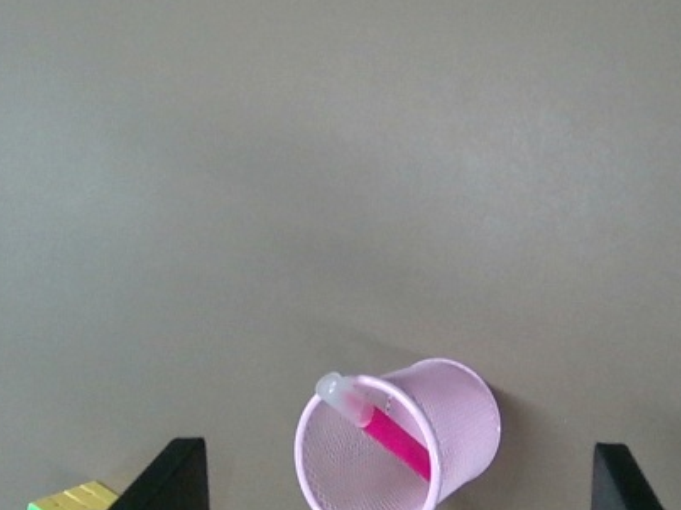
the pink marker at (337, 387) left or right of hand	left
the pink cup at (374, 504) up/down offset (gripper frame) (mm; count up as positive)	-115
the pink cup at (374, 504) lateral position vs fingertips (mm; positive means right)	-29
